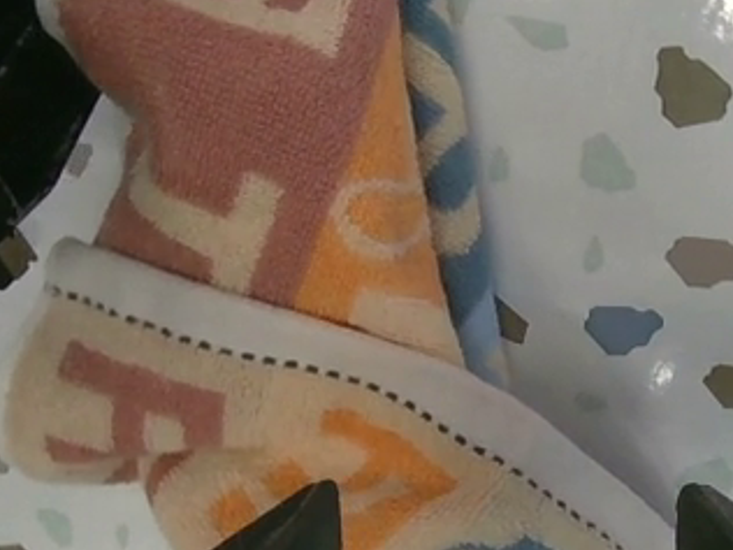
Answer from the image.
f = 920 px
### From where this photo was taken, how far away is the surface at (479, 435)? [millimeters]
199 mm.

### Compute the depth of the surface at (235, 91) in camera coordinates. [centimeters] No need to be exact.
20 cm.

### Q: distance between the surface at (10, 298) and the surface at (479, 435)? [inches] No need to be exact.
7 in.

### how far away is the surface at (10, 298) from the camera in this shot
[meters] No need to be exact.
0.30 m.

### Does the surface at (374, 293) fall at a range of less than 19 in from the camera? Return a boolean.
True

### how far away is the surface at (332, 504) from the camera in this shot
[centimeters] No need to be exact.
14 cm.

